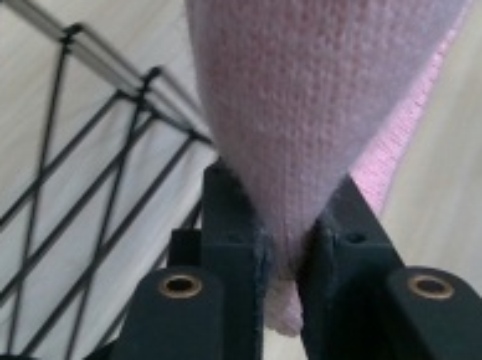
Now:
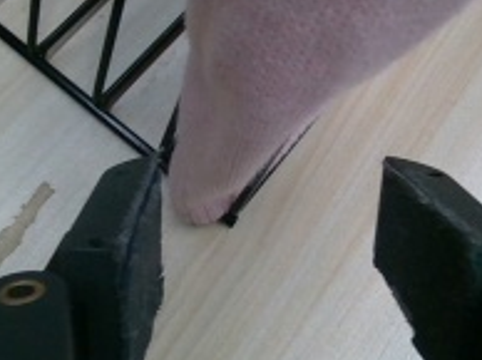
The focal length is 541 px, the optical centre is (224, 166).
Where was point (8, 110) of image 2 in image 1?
out of view
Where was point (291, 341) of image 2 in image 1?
out of view
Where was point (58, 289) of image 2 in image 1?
on the gripper
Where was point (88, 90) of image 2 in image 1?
out of view
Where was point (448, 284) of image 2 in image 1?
on the gripper
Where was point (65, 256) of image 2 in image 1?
on the gripper
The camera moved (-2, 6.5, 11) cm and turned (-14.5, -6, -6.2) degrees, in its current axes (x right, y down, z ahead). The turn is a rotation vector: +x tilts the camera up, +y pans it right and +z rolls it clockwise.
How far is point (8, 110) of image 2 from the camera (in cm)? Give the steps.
Same point in image 1: out of view, so can't triangulate
Depth ~ 20.1 cm
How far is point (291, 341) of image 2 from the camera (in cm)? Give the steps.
Same point in image 1: out of view, so can't triangulate
Depth ~ 18.5 cm
